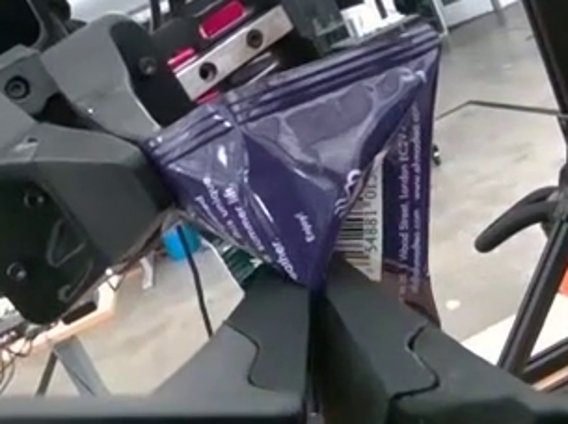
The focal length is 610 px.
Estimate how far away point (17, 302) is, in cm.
15.4
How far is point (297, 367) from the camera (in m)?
0.065
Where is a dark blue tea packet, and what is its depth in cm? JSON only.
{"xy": [310, 136], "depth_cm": 9.6}
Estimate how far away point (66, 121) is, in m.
0.165
